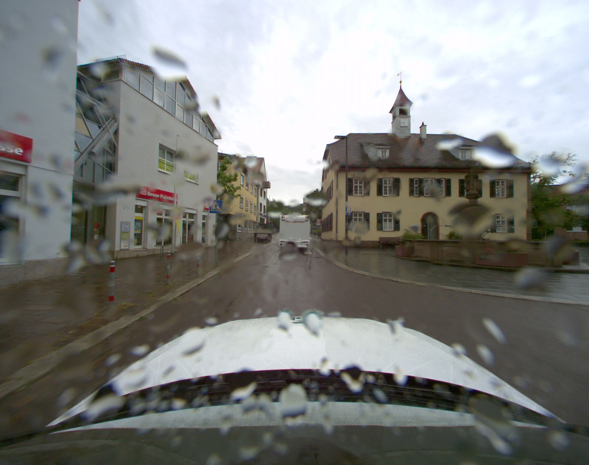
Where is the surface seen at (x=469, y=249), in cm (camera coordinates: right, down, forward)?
(737, 71, 956)

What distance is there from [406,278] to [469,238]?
24.5ft

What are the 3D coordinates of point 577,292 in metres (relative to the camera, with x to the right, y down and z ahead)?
(6.75, 1.40, 5.40)

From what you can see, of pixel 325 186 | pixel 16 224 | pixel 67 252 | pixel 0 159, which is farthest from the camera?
pixel 325 186

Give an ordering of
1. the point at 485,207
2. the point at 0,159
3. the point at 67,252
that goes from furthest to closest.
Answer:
the point at 485,207 > the point at 67,252 > the point at 0,159

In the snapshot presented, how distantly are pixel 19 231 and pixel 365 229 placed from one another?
19.6 meters

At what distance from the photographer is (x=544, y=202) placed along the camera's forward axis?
26717mm

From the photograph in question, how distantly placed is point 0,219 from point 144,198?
22.2 feet

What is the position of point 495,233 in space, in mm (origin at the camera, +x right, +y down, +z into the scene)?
(17598, 118, 19844)

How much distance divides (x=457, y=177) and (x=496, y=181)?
10.9 feet

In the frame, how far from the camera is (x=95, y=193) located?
10785 millimetres

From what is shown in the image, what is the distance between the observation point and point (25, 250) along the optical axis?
6.47m

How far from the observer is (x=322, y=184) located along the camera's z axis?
1225 inches

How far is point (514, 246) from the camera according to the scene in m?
8.87

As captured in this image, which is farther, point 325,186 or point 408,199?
point 325,186

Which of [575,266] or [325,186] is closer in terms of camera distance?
[575,266]

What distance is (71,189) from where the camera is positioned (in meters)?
7.31

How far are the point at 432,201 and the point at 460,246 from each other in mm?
11944

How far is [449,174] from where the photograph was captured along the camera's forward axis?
20.1 metres

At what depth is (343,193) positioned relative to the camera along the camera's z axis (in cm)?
2039

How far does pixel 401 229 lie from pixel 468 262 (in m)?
11.0

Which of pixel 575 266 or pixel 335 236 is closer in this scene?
pixel 575 266

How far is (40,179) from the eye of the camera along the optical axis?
6659 millimetres
